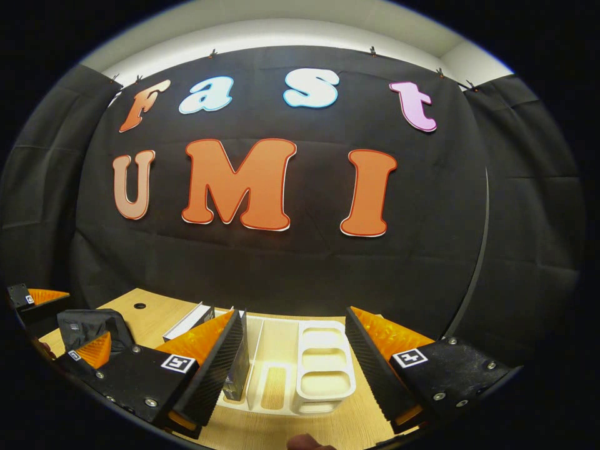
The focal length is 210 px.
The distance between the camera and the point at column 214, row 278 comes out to 653 millimetres.
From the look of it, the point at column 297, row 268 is 639 millimetres from the camera.
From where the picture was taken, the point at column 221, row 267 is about 643 millimetres away.
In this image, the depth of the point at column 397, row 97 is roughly 531 millimetres.
